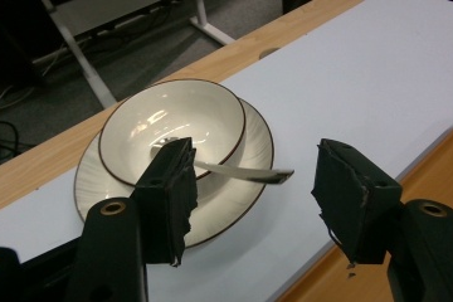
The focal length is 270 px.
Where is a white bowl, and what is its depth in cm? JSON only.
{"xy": [183, 108], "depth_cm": 25.1}
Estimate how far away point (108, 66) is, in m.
1.638
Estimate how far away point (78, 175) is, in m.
0.243
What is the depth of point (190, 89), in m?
0.243
